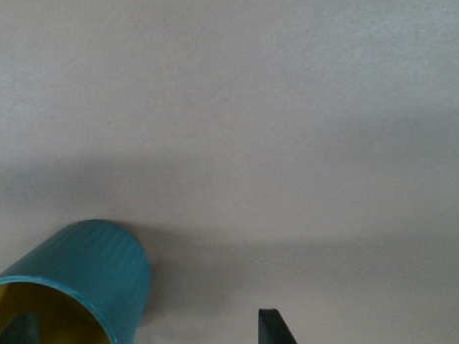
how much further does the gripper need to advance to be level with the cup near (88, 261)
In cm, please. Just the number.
2.7
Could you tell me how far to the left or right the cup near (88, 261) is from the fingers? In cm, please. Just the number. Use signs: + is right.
-3.1
